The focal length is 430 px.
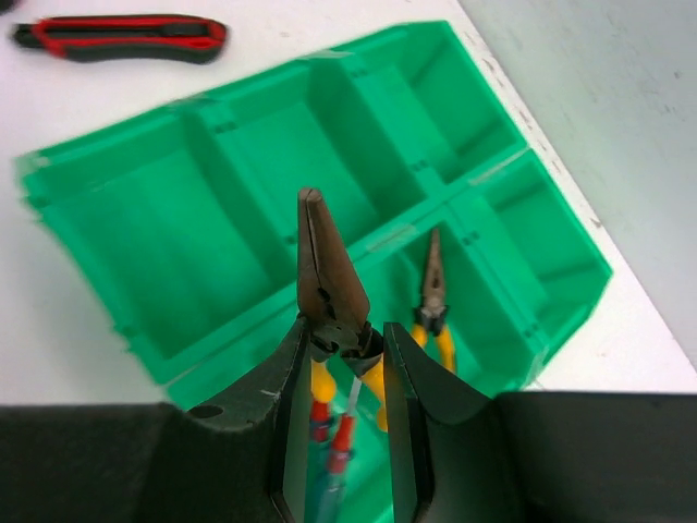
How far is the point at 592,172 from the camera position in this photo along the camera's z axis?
0.50 m

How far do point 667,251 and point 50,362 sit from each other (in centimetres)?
59.2

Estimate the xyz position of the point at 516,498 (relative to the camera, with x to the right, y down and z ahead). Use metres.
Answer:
(0.013, 0.019, 0.035)

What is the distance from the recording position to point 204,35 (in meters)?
0.36

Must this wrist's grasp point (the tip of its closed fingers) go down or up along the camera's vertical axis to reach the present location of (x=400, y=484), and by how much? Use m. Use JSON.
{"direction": "down", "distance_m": 0.023}

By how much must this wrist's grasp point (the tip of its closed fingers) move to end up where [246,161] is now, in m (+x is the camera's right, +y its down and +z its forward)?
(-0.069, -0.092, 0.136)

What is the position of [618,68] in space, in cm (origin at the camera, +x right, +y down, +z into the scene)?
(26.6, -19.8, 42.6)

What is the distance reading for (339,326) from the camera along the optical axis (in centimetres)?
13.6

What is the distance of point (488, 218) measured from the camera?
1.466 ft

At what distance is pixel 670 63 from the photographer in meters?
0.39

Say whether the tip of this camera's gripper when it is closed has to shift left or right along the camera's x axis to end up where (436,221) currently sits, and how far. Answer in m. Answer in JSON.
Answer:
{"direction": "right", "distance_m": 0.065}

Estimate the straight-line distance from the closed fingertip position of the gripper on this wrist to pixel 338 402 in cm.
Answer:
16.5

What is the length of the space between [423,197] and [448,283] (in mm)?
83

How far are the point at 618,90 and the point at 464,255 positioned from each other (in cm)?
27.0

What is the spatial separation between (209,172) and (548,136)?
0.40 meters

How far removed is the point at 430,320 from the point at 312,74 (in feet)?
0.76

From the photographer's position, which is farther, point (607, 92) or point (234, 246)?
point (607, 92)

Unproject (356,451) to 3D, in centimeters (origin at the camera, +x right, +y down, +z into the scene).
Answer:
(0.2, 15.0, 34.2)

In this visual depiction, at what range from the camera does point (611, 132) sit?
0.46 m

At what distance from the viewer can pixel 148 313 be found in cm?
31.0

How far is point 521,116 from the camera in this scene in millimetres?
508

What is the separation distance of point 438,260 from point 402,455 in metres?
0.27

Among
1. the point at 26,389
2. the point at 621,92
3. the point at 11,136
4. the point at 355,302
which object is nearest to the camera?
the point at 355,302

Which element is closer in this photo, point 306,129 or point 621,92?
point 306,129

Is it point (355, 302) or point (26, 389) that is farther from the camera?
point (26, 389)

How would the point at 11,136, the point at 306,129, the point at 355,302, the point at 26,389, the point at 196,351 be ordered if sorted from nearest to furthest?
1. the point at 355,302
2. the point at 196,351
3. the point at 26,389
4. the point at 11,136
5. the point at 306,129

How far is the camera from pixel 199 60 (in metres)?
0.37
